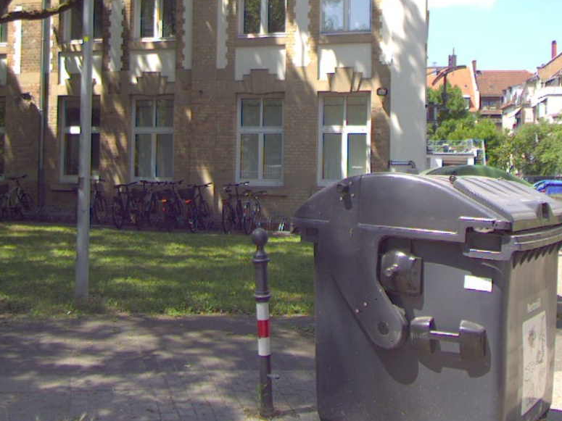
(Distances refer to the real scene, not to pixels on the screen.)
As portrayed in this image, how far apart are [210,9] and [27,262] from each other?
1095 cm

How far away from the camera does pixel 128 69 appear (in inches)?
726

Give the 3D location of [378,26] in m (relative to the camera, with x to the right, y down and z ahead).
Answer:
(2.33, -4.28, 17.24)

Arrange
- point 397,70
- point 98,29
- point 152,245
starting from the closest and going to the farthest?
1. point 152,245
2. point 397,70
3. point 98,29

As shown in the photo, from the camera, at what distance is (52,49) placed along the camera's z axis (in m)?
18.8

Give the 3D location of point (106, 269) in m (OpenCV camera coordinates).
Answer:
(-1.98, 0.64, 8.03)

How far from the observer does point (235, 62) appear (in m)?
17.9

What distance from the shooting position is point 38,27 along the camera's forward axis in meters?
18.7

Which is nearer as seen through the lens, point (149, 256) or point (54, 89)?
point (149, 256)

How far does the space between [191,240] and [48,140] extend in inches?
368

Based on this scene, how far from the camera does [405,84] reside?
17.1 m

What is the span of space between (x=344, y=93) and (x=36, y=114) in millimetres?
8266

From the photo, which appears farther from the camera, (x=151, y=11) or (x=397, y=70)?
(x=151, y=11)

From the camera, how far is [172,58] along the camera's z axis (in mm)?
18169

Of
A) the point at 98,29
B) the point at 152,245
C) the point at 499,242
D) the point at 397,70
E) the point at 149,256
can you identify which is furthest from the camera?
the point at 98,29

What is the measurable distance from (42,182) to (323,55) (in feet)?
27.1

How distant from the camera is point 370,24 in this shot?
680 inches

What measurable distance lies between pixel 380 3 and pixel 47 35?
29.3 ft

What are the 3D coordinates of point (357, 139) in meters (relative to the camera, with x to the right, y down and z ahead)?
(1.88, -1.73, 18.21)

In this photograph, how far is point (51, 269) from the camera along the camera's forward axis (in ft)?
26.1

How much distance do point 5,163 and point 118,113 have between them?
143 inches

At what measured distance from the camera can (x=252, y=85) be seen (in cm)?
1780
